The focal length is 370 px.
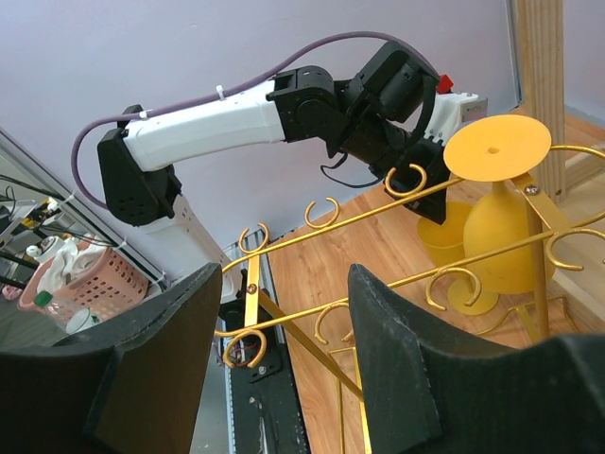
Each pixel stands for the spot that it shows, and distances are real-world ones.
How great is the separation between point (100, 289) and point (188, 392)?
0.924 metres

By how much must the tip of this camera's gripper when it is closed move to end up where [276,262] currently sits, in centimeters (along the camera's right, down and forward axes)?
(-4.7, 6.8, 70.2)

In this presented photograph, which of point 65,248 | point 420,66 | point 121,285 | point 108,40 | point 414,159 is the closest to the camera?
point 420,66

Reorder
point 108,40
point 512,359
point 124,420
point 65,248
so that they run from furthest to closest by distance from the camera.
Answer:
point 65,248
point 108,40
point 124,420
point 512,359

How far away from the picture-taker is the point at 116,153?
1.330ft

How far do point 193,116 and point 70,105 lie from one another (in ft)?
1.482

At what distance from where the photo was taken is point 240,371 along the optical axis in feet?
2.232

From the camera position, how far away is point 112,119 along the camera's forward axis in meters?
0.455

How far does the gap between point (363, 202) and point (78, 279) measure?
0.699 m

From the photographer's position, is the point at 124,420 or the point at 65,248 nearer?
the point at 124,420

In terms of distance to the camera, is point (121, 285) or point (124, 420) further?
point (121, 285)

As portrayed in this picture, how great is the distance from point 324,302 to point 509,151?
48.6cm

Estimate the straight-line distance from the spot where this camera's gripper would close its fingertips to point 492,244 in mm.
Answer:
259

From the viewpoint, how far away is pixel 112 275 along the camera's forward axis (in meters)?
0.907

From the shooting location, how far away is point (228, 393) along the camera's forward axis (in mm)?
660

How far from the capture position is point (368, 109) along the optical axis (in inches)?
15.60

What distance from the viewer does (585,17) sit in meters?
0.638

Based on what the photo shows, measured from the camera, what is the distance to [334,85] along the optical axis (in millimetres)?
406

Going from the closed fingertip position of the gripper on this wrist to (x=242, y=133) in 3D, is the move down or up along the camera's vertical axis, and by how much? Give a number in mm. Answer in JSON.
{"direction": "up", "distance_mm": 120}

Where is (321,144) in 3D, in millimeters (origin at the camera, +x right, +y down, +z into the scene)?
(51, -187, 857)

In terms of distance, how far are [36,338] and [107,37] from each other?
2842 millimetres

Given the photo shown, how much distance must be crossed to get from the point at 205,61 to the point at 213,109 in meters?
0.368

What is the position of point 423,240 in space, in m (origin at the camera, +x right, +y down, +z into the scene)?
(0.169, 0.022, 0.500)

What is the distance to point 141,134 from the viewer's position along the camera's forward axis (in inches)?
15.90

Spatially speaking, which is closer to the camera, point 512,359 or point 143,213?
point 512,359

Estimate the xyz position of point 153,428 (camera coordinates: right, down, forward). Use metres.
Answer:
(-0.032, 0.045, 0.081)

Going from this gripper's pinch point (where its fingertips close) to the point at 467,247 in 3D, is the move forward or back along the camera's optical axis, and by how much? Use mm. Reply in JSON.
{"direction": "forward", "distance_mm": 213}
